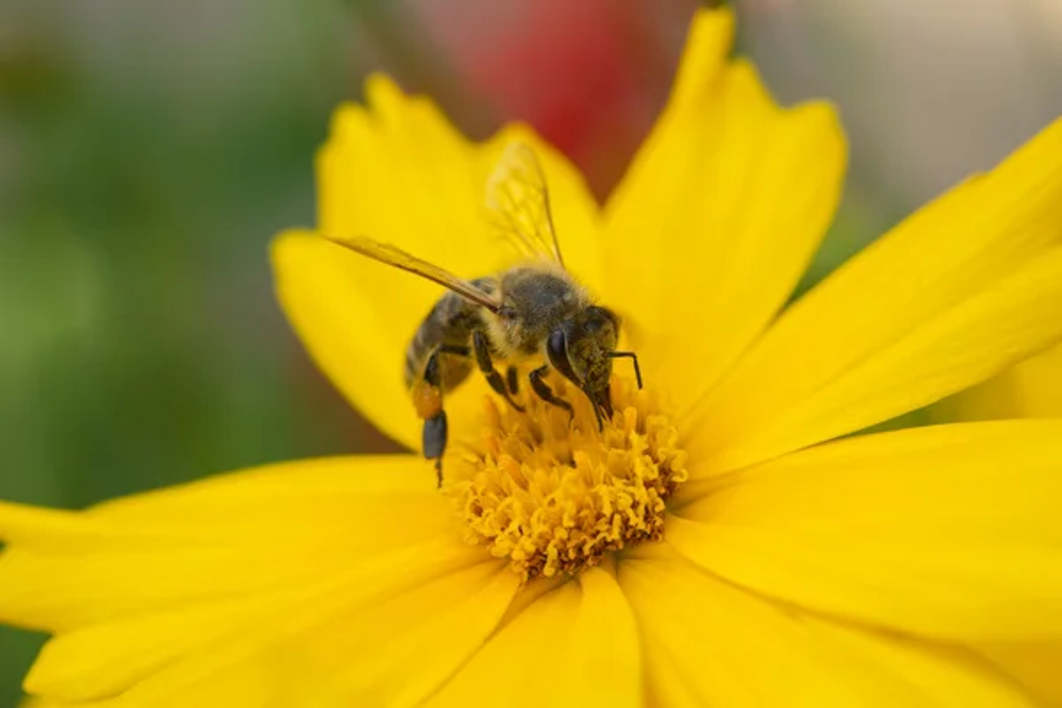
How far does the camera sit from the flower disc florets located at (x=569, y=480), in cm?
10.0 cm
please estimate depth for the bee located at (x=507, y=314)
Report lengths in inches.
4.1 in
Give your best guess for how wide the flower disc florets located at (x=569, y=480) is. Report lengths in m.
0.011 m
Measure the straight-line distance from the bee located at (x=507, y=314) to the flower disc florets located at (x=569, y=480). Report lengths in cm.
1.0 cm
